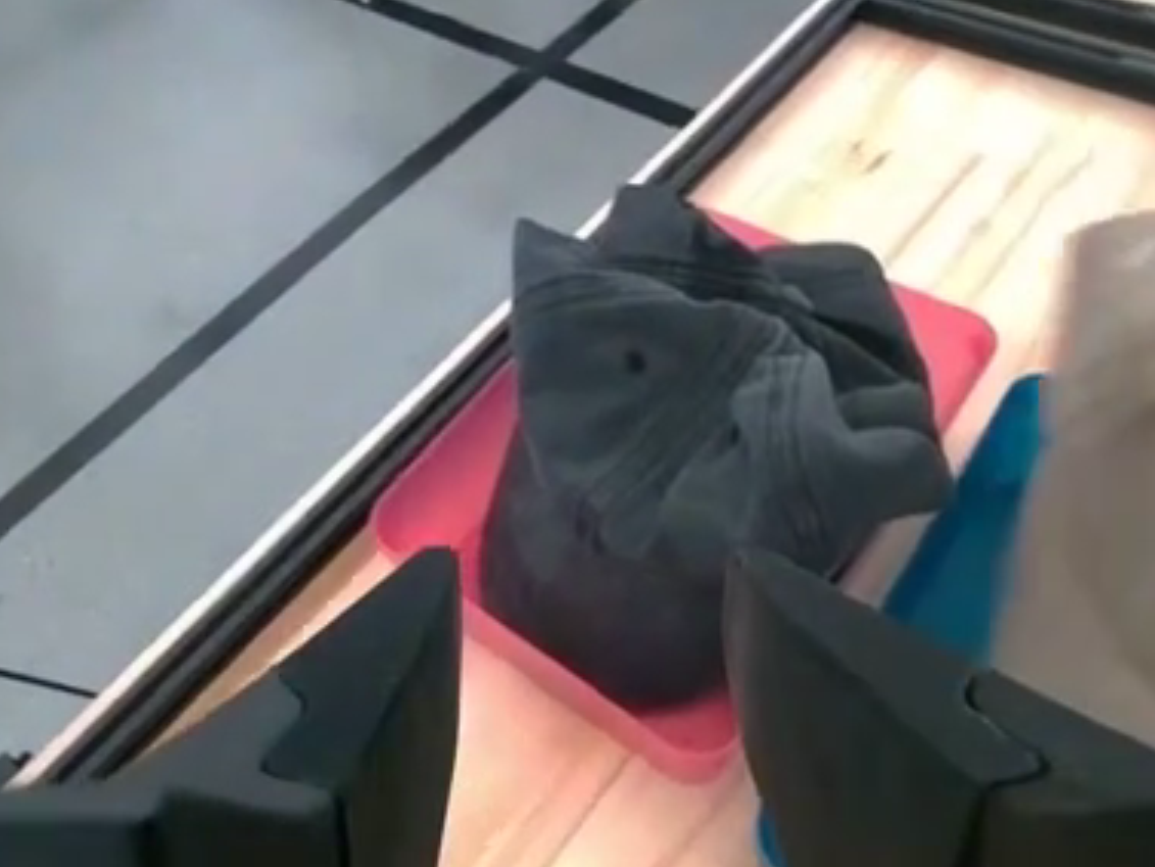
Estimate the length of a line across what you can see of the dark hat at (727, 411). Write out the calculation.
True span ≈ 20.0 cm
Edge pixels: (696, 698), (745, 250)
Span in the image = √((745 − 696)² + (698 − 250)²) = 451 px
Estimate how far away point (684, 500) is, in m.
0.38
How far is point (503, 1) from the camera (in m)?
2.48
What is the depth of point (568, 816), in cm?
41.7
